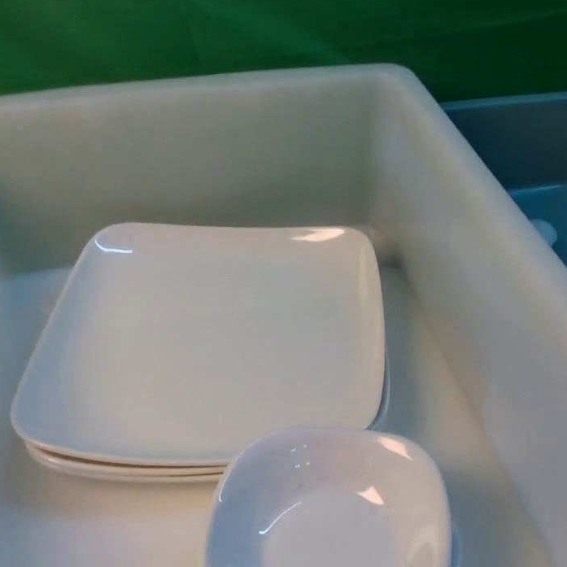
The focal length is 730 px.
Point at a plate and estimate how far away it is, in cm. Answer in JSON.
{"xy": [210, 339], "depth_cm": 54.9}
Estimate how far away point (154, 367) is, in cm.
52.4
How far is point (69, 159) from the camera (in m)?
0.59
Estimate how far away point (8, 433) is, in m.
0.50
